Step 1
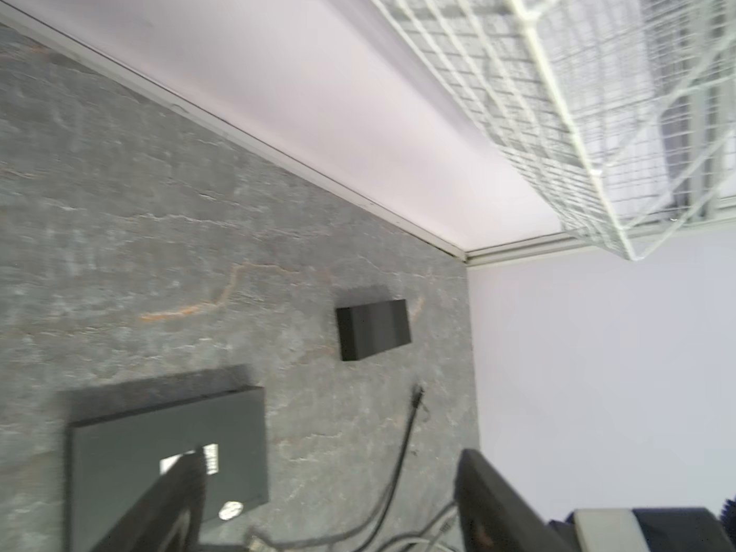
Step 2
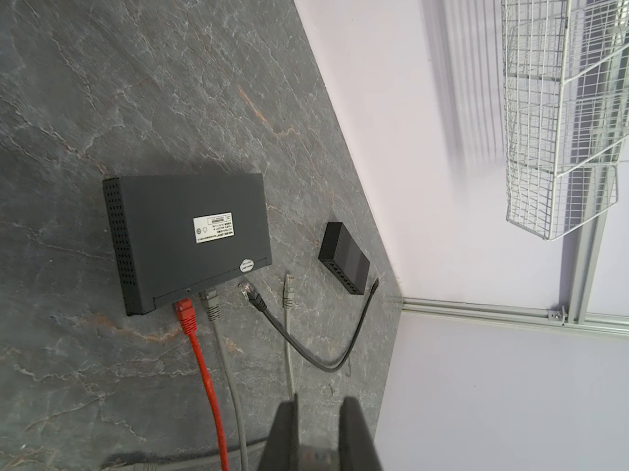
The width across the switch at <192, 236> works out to 10.0 centimeters.
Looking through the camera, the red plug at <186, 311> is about 28.6 centimeters away.
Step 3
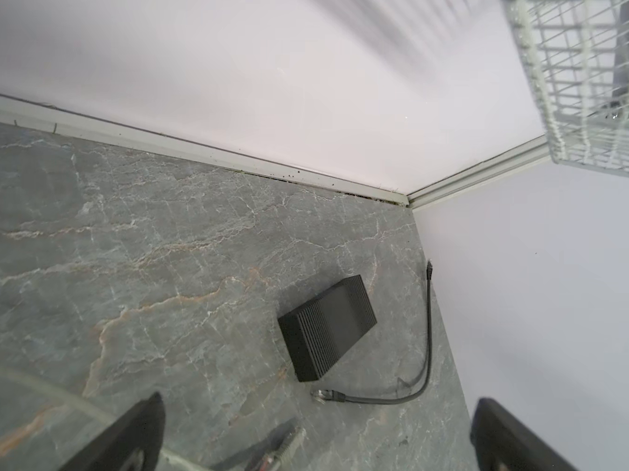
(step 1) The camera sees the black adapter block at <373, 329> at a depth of 49.0 centimeters.
